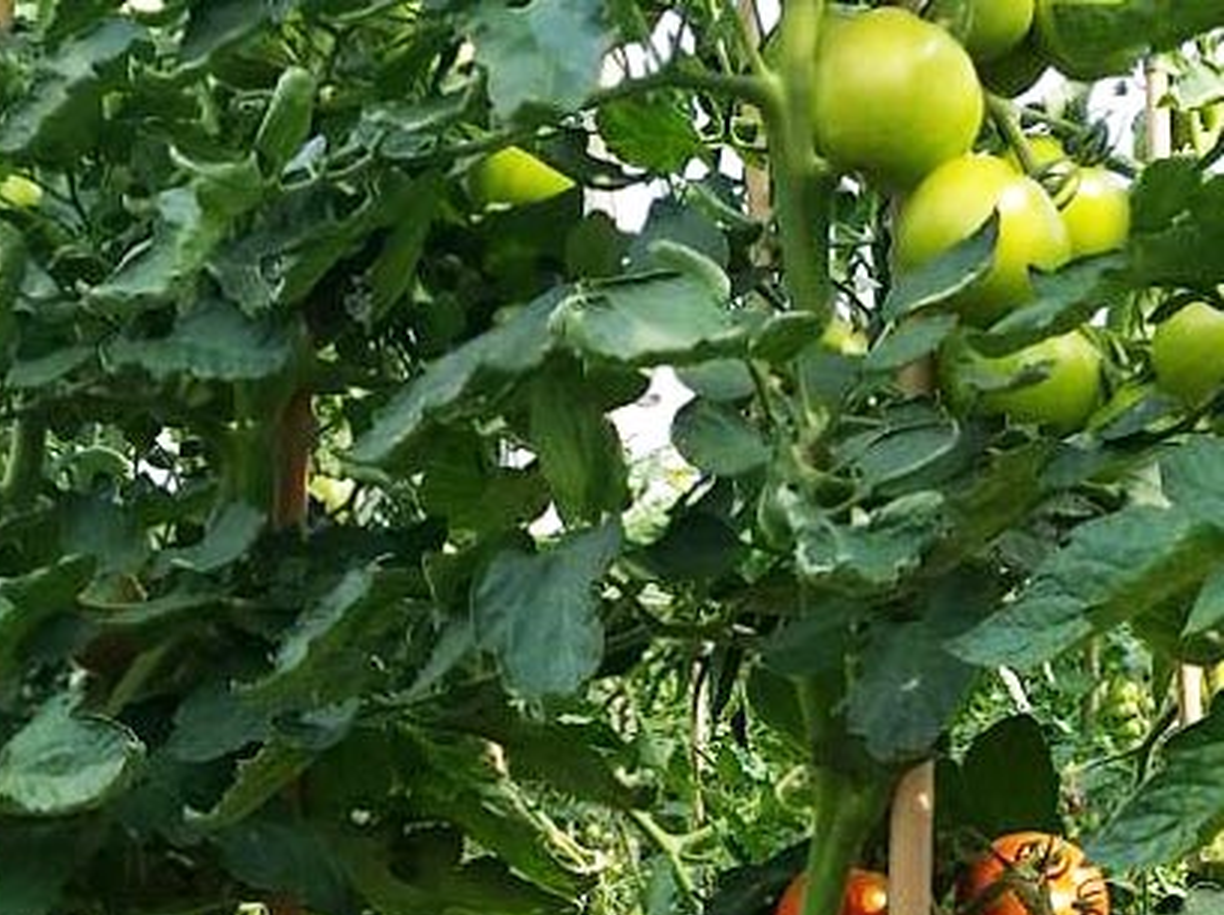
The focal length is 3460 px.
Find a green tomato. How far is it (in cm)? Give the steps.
Position in the image: (971, 213)
Endpoints: (908, 195), (1060, 264)
Size in the image = sqrt((1060 - 908)^2 + (264 - 195)^2) = 167 px
True size: about 7.2 cm
Distance = focal length * true size / size in the image = 3460 * 7.2 / 167 = 149.2 cm
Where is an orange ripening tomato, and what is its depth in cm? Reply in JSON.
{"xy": [1057, 886], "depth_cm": 164.3}
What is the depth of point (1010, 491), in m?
1.44
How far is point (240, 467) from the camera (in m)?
1.84
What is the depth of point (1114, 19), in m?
1.48
